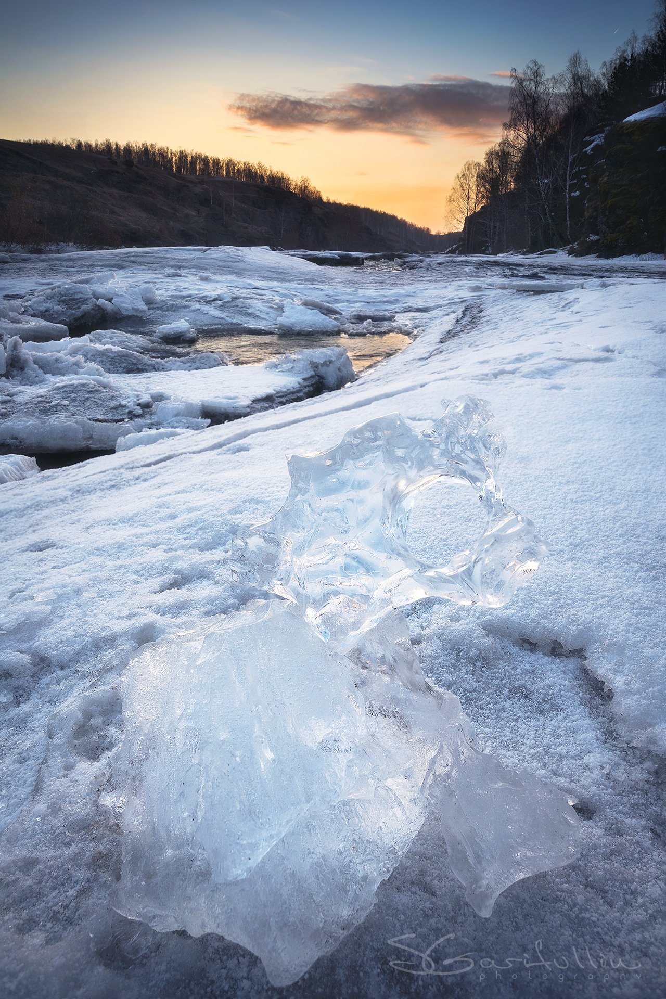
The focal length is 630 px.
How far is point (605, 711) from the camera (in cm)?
52.8
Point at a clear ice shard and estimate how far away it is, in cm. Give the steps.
Location: (325, 714)
Edge pixels: (230, 938), (469, 399)
Apparent size = sqrt((469 - 230)^2 + (938 - 399)^2) = 590 px
Physical size: about 45.0 cm
Distance = focal length * physical size / apparent size = 630 * 45.0 / 590 = 48.1 cm
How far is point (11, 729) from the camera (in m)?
0.541
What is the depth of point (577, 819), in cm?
46.1
